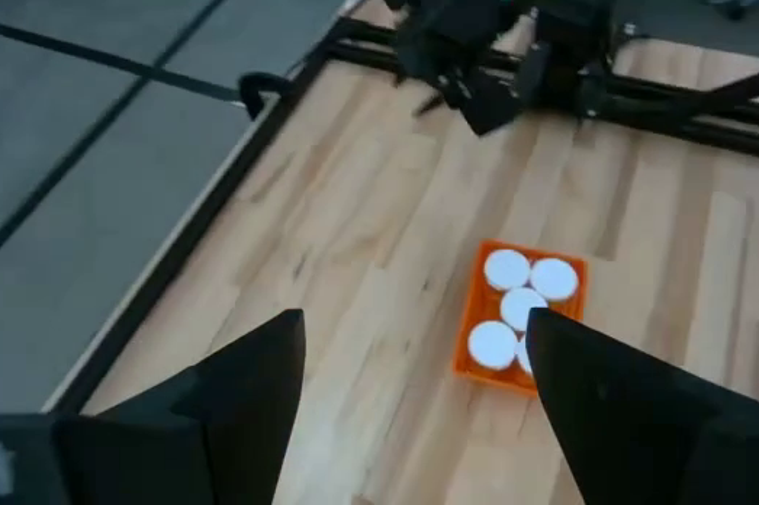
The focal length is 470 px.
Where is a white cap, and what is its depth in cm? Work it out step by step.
Position in the image: (505, 264)
Edge pixels: (483, 269), (528, 269)
Span in the image = 528 − 483 = 45 px
Actual span ≈ 4.5 cm
Distance = focal length × actual span ÷ span in the image = 470 × 4.5 ÷ 45 = 47.0 cm
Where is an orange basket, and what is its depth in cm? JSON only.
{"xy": [511, 379], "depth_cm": 45.2}
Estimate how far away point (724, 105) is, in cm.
56.5
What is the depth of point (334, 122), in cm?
70.1
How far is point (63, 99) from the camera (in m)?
2.049
